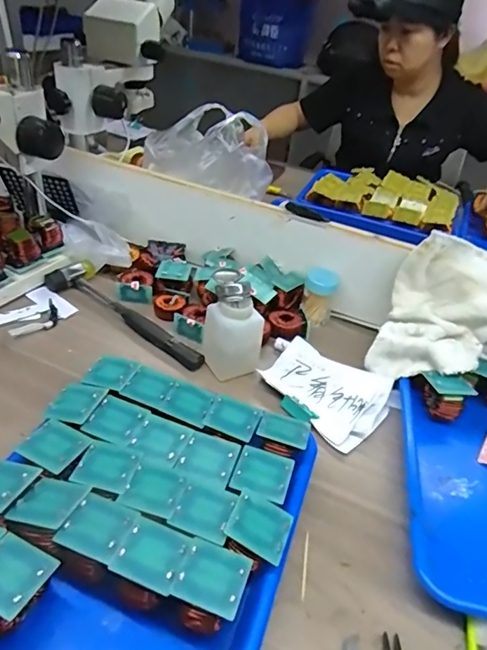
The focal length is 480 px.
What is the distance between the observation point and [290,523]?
1.251 feet

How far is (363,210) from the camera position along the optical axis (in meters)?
0.988

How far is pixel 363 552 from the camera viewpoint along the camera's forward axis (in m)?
0.420

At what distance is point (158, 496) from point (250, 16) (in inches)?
81.42

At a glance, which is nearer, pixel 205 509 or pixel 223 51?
pixel 205 509

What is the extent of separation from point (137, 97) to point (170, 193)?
0.310 meters

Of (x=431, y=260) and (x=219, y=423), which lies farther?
(x=431, y=260)

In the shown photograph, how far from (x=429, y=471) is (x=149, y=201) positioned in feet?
1.823

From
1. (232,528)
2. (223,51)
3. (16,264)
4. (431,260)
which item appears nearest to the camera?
(232,528)

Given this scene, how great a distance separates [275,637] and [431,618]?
0.128 metres

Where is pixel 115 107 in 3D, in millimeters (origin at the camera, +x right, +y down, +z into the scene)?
(-221, -376, 826)

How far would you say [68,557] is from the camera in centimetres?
35.3

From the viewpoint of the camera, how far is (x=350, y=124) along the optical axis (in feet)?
4.390

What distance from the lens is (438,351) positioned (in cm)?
56.0

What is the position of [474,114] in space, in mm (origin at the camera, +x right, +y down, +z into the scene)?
(587, -535, 1220)

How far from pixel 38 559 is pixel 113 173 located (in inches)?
23.49

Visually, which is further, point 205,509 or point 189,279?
point 189,279

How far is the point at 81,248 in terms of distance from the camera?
70.9 centimetres

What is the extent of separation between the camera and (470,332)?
58.4 cm

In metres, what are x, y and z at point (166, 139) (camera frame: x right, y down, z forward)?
(-0.131, -0.317, 0.819)

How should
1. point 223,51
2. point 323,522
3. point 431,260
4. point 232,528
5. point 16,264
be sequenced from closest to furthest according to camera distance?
1. point 232,528
2. point 323,522
3. point 431,260
4. point 16,264
5. point 223,51

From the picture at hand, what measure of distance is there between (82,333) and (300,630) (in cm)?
42.8

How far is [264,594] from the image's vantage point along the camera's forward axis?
13.96 inches
